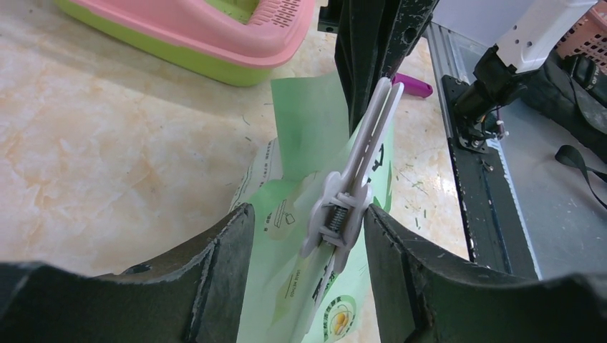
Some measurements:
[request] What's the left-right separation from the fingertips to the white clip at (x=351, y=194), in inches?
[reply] right 0.8 in
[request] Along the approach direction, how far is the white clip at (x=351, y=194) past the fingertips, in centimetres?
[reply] 0.8 cm
